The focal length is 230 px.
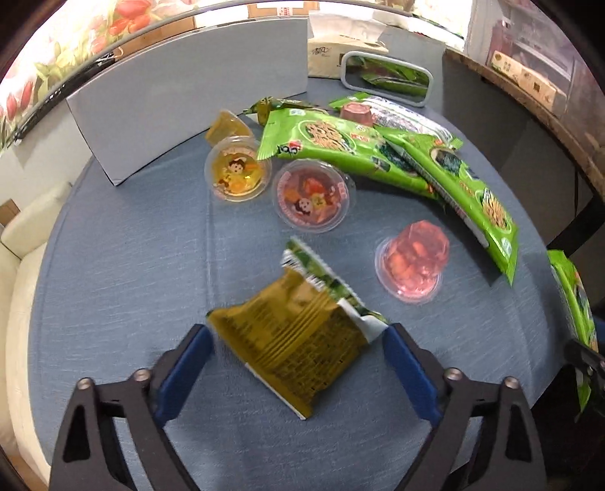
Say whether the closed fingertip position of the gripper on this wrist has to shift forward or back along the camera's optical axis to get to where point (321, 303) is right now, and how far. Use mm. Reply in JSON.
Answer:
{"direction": "back", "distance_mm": 34}

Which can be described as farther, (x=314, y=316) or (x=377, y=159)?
(x=377, y=159)

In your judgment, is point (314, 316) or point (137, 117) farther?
point (137, 117)

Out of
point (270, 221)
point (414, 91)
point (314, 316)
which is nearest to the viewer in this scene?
point (314, 316)

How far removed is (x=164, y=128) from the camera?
18.5cm

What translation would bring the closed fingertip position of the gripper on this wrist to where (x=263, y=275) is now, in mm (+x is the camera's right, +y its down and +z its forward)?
(-20, -26, 2)

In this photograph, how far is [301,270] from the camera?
10.3cm

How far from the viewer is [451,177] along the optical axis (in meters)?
0.130

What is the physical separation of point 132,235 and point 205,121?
155 millimetres

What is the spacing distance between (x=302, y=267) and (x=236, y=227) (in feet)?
0.220

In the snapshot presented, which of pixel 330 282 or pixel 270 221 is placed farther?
pixel 270 221

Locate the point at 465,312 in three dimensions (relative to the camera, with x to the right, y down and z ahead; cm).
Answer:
(10.5, 3.3, 11.8)

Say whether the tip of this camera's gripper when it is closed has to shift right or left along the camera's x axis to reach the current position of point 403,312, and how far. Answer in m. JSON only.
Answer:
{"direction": "right", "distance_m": 0.059}

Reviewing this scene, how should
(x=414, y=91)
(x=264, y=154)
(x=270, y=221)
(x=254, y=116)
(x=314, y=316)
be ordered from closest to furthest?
(x=314, y=316) < (x=264, y=154) < (x=270, y=221) < (x=254, y=116) < (x=414, y=91)

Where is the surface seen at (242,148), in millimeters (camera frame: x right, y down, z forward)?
(-38, -76, 141)

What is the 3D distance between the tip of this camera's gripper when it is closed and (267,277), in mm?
31

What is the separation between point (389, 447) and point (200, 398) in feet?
0.335

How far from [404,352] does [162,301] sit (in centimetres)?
13.4

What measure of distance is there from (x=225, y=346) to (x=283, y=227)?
80 mm

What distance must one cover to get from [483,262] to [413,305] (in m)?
0.077

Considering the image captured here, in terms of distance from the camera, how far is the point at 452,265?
5.27 inches

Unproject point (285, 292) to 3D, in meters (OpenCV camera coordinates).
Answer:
(-0.006, 0.013, 0.097)

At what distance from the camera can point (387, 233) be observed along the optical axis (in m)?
0.146

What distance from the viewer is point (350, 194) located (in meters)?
0.162

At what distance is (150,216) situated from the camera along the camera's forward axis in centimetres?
15.7

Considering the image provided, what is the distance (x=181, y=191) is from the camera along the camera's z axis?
0.169 meters

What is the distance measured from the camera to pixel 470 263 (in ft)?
0.441
